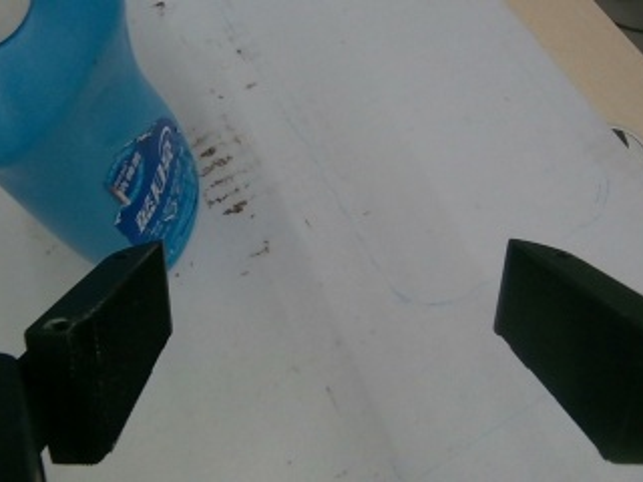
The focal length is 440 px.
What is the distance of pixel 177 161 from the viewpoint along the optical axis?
224 millimetres

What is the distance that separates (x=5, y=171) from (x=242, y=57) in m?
0.225

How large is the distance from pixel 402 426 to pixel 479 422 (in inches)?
1.74

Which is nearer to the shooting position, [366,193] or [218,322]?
[218,322]

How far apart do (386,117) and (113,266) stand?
0.853 ft

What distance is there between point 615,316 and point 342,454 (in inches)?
8.01

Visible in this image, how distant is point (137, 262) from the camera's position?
0.084m

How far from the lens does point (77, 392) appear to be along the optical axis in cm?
6.3

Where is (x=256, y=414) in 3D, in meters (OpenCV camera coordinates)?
(-0.037, 0.098, 0.245)

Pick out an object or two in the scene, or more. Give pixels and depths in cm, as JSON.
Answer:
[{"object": "bottle", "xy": [63, 129], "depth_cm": 12.6}]

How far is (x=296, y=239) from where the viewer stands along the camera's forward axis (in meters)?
0.278

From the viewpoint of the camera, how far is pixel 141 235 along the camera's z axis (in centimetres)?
20.4

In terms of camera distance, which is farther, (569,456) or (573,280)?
(569,456)

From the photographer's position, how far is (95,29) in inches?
5.01

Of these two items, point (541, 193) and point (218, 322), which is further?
point (541, 193)

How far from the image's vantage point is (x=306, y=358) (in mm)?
256

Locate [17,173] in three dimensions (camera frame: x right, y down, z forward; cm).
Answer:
(-9.6, -2.1, 13.0)

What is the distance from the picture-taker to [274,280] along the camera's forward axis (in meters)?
0.269
